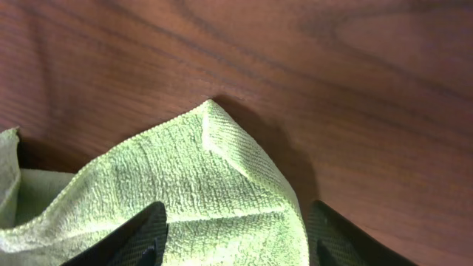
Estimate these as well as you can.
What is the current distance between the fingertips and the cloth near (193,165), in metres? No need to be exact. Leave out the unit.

0.07

